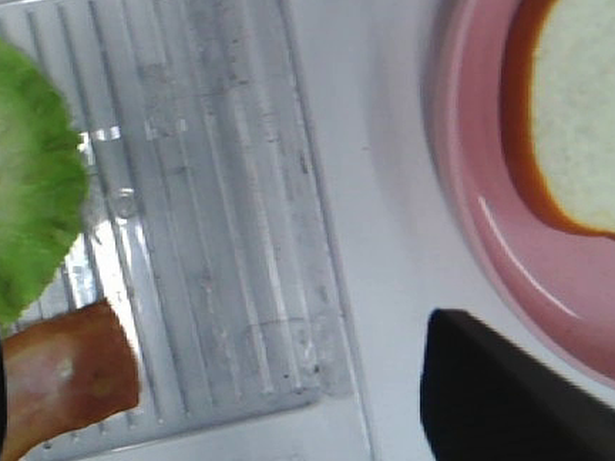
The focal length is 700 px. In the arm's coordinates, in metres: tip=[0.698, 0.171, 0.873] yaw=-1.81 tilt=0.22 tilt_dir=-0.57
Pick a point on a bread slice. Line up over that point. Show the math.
Bread slice: pixel (584, 107)
Where the gripper would land: (175, 204)
Gap right in the image ≈ 0.140 m
Gap up in the image ≈ 0.038 m
Image right, in the arm's axes = (cos(yaw), sin(yaw)) = (cos(-1.81), sin(-1.81)) = (-0.237, -0.972)
Image up, in the arm's axes = (-sin(yaw), cos(yaw)) = (0.972, -0.237)
Move = gap right × image right + gap up × image up = 0.140 × (-0.237, -0.972) + 0.038 × (0.972, -0.237) = (0.004, -0.145) m
Target = tip + move = (0.698, 0.171) + (0.004, -0.145) = (0.702, 0.026) m
Length of the move = √(0.004² + (-0.145)²) = 0.145 m
Lined up already (within 0.02 m)? 0.145 ≥ 0.02, so no
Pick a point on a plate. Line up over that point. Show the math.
Plate: pixel (590, 295)
Where the gripper would land: (175, 204)
Gap right in the image ≈ 0.157 m
Gap up in the image ≈ -0.034 m
Image right, in the arm's axes = (cos(yaw), sin(yaw)) = (cos(-1.81), sin(-1.81)) = (-0.237, -0.972)
Image up, in the arm's axes = (-sin(yaw), cos(yaw)) = (0.972, -0.237)
Move = gap right × image right + gap up × image up = 0.157 × (-0.237, -0.972) + (-0.034) × (0.972, -0.237) = (-0.070, -0.145) m
Target = tip + move = (0.698, 0.171) + (-0.070, -0.145) = (0.628, 0.026) m
Length of the move = √((-0.070)² + (-0.145)²) = 0.161 m
Lined up already (within 0.02 m)? 0.161 ≥ 0.02, so no
